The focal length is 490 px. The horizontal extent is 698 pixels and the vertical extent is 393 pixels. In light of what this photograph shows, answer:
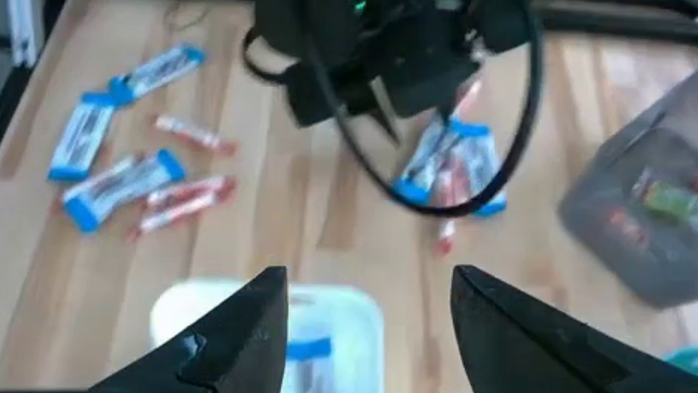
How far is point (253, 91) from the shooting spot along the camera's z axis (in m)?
0.469

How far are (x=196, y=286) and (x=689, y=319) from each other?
15.29 inches

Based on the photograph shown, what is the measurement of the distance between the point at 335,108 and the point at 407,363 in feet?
0.638

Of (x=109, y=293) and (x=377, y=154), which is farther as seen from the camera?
(x=377, y=154)

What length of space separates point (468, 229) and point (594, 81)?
234 mm

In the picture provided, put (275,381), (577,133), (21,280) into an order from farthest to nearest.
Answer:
(577,133), (21,280), (275,381)

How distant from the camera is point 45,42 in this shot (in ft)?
1.562

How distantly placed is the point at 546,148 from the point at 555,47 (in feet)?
0.456

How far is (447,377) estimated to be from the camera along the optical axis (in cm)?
35.9

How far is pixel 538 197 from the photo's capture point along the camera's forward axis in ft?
1.446

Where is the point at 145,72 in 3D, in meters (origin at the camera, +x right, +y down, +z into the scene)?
(-0.195, -0.119, 0.462)

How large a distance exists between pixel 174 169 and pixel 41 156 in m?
0.119

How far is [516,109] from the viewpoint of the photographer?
1.598 ft

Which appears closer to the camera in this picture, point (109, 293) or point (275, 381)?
point (275, 381)

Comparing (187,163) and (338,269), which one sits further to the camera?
(187,163)

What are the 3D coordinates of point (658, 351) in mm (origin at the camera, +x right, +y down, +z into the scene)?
(244, 123, 384)

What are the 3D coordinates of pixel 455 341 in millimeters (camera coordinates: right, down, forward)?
(81, 111, 372)

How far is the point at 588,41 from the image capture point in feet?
1.778

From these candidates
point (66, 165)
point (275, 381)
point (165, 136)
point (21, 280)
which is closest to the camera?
point (275, 381)

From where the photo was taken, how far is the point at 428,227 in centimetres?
41.7

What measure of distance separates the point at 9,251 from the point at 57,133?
0.372ft

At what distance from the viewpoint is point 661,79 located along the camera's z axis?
525 millimetres

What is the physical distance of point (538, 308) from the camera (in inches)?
3.31
